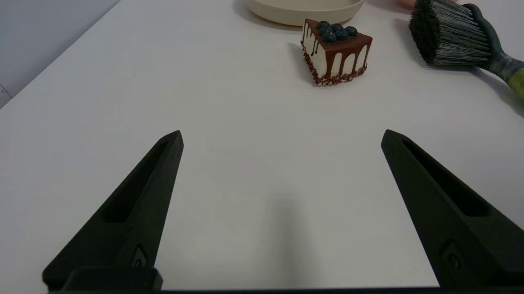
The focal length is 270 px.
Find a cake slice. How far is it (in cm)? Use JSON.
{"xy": [335, 55], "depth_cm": 28.0}
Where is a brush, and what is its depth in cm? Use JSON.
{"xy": [453, 34], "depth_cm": 31.9}
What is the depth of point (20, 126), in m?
0.253
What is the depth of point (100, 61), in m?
0.339
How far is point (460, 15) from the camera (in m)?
0.338
